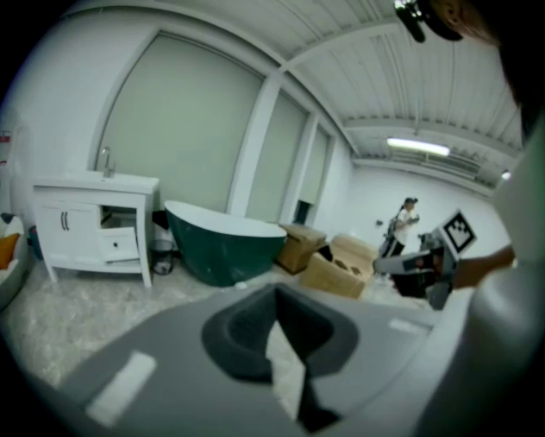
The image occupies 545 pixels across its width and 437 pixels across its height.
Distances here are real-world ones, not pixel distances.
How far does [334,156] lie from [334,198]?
0.982 metres

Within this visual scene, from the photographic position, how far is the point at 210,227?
4.208ft

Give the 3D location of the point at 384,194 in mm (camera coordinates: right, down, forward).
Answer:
(2946, -637, 2770)

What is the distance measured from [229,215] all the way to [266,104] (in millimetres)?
1479

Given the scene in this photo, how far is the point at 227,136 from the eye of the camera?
52.98 inches

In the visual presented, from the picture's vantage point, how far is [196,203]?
138.0cm

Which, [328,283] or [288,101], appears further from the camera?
[288,101]

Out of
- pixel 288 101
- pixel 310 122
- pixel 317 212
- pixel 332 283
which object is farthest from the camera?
pixel 317 212

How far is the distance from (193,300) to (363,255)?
165.9cm

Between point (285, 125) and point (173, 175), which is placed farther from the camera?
point (285, 125)

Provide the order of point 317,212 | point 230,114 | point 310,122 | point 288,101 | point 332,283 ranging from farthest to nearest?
point 317,212 → point 310,122 → point 288,101 → point 230,114 → point 332,283

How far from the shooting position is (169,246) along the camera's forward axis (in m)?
1.060

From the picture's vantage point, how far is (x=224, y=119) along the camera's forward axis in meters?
1.249

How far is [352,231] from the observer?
3.350 meters

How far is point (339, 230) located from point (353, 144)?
7.884 feet

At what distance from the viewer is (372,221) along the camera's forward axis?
2976 mm

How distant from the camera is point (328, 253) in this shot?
126.7 centimetres

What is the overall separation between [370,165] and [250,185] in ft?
11.464

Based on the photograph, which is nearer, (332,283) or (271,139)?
(332,283)

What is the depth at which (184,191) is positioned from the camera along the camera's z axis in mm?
1254

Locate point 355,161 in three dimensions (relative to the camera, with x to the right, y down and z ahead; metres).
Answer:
(2.345, -1.609, 3.129)

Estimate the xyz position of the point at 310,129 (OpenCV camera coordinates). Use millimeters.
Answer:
(634, -1515, 1923)

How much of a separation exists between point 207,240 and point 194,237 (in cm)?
8.3
